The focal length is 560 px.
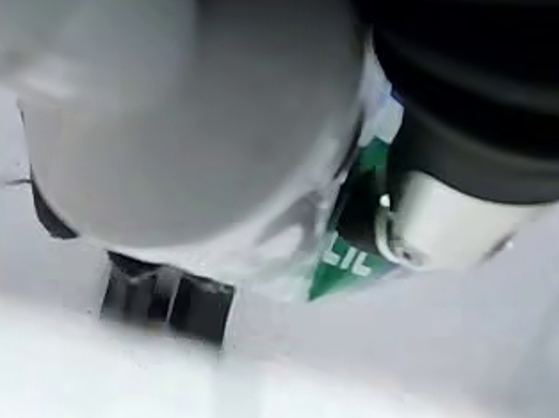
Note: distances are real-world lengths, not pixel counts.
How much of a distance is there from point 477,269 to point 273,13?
646mm

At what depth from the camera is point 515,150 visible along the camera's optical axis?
74 mm

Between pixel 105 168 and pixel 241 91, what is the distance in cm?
1.8

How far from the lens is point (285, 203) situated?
0.244 ft

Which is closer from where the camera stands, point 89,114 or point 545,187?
point 89,114

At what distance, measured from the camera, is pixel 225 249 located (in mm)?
74

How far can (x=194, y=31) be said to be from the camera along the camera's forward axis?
0.059 meters

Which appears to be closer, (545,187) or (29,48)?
(29,48)

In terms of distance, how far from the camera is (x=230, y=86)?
0.062 metres

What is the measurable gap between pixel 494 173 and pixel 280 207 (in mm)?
31

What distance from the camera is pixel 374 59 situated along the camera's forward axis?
80 millimetres

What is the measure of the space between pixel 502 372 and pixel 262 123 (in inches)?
27.29

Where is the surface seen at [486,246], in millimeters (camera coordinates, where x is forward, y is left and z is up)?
(102, -34, -6)

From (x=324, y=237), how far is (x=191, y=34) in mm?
72

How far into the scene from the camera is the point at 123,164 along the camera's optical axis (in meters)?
0.062

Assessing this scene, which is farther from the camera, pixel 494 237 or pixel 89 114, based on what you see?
pixel 494 237

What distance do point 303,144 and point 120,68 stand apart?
2.5 centimetres

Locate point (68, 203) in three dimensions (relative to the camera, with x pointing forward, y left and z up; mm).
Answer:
(67, 27, 1)

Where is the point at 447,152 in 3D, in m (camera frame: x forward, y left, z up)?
(0.083, -0.023, 0.008)

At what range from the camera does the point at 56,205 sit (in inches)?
2.73

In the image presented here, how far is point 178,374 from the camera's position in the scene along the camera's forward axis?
15.32 inches
